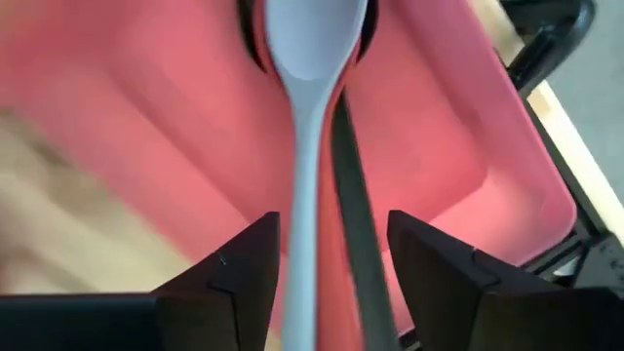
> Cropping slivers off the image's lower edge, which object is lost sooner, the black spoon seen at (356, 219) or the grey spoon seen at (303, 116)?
the black spoon
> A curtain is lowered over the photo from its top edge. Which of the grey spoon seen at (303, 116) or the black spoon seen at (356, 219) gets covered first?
the grey spoon
